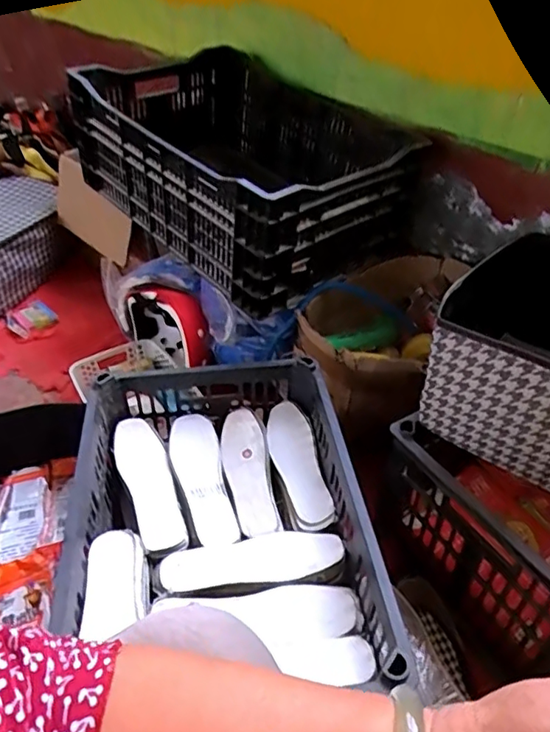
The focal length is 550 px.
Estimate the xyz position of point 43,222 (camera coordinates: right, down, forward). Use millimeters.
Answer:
(-611, -381, 1461)

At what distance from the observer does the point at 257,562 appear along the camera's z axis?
0.687 m

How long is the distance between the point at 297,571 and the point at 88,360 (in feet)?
2.307

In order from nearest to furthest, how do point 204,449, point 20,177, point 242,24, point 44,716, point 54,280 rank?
1. point 44,716
2. point 204,449
3. point 242,24
4. point 54,280
5. point 20,177

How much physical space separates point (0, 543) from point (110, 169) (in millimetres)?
793

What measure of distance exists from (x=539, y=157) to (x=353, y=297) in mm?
389

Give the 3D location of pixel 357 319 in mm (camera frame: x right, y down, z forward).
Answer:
(166, -94, 1104)

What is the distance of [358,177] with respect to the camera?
90.7 centimetres

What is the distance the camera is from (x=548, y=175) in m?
0.921

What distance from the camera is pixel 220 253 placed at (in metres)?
0.990

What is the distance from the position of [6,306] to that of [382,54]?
44.84 inches

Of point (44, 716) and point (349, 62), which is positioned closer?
point (44, 716)

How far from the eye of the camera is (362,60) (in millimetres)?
1034

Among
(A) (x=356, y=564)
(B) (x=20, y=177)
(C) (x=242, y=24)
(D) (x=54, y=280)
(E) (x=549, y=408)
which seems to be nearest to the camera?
(E) (x=549, y=408)

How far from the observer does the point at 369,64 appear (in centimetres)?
102.3

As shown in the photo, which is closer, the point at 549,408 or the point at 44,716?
the point at 44,716

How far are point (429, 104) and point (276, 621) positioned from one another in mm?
898

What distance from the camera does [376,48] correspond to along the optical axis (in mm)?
991

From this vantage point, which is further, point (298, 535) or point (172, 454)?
point (172, 454)

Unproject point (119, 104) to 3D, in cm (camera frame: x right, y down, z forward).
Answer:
(-32.0, -53.6, 113.2)

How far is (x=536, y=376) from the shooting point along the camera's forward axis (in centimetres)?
60.1

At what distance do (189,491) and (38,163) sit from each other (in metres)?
1.351

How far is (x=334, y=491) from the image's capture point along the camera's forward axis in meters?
0.759
